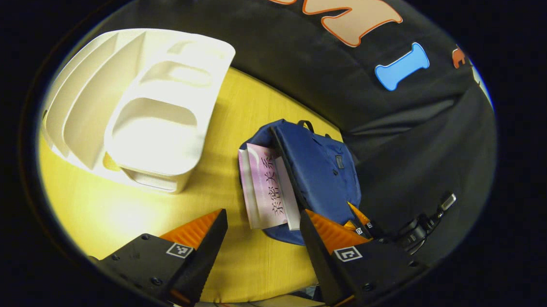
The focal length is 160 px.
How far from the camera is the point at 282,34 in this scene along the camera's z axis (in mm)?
298

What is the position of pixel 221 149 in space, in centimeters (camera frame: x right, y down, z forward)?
(-10.8, -0.9, 30.9)

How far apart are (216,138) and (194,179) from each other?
4.35 inches

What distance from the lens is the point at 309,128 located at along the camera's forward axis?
0.550 metres

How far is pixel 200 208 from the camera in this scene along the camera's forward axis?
231 mm

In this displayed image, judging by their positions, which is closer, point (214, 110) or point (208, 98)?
point (208, 98)

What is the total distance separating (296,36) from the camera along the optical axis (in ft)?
0.996

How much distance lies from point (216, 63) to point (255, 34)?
0.256 m

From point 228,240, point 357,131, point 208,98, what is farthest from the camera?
point 357,131

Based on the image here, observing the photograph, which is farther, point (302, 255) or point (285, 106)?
point (285, 106)

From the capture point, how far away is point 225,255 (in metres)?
0.213

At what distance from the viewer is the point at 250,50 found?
0.369m

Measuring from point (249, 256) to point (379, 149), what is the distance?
0.938m

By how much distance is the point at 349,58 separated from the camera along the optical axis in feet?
1.158

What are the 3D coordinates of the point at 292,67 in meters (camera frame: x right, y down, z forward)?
(0.063, -0.314, 0.429)

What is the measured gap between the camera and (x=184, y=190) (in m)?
0.227

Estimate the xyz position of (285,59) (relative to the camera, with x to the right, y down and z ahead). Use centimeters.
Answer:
(4.1, -32.8, 39.6)

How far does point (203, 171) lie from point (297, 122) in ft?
1.265

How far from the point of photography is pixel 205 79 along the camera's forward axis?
0.167 m

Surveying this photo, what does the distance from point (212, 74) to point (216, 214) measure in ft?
0.633

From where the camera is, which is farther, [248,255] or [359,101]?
[359,101]

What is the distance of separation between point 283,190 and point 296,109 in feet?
1.400

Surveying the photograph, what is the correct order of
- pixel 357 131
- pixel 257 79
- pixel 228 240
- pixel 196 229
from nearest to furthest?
pixel 196 229, pixel 228 240, pixel 257 79, pixel 357 131
